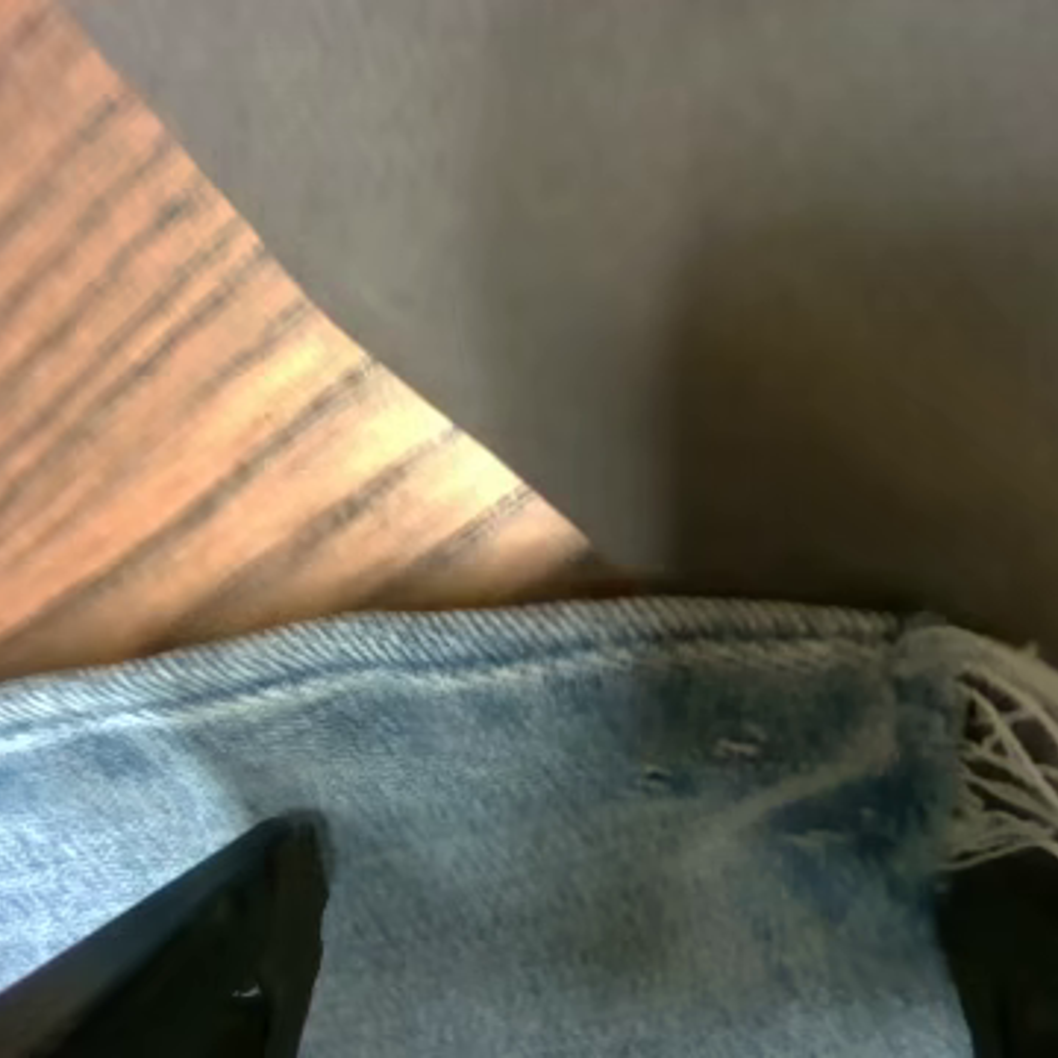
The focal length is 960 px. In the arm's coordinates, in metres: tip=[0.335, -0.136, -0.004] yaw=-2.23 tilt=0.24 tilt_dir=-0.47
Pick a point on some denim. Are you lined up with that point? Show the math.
Denim: at (630, 783)
Where the gripper would land: (632, 850)
Offset right in the picture ≈ -0.001 m
Offset up in the picture ≈ 0.007 m
Picture right, in the arm's axes = (cos(yaw), sin(yaw)) = (cos(-2.23), sin(-2.23)) = (-0.612, -0.790)
Picture up, in the arm's axes = (-sin(yaw), cos(yaw)) = (0.790, -0.612)
Move = offset right × picture right + offset up × picture up = -0.001 × (-0.612, -0.790) + 0.007 × (0.790, -0.612) = (0.006, -0.003) m
Target = tip + move = (0.335, -0.136) + (0.006, -0.003) = (0.341, -0.139) m
Length of the move = √(0.006² + (-0.003)²) = 0.007 m
Lined up (within 0.02 m)? 0.007 < 0.02, so yes
